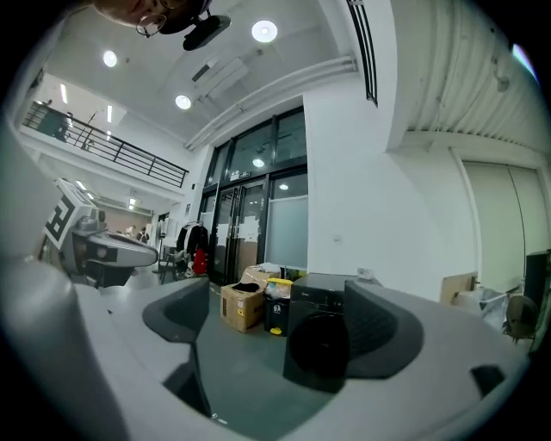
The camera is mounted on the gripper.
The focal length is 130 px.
From the camera, how far is the yellow-lidded bin at <277, 312>?
[A] 236 centimeters
[B] 128 centimeters
[C] 70 centimeters
[B] 128 centimeters
From the camera, how far is the surface at <287, 128>?
[A] 428 centimeters
[B] 294 centimeters
[C] 623 centimeters
[B] 294 centimeters
Answer this for the image: the surface at <318, 214> closer to the camera than the cardboard box at <241, 307>?
[A] No
[B] Yes
[A] No
What's the depth to the washing machine at <314, 297>?
[A] 35 centimeters
[B] 70 centimeters
[B] 70 centimeters
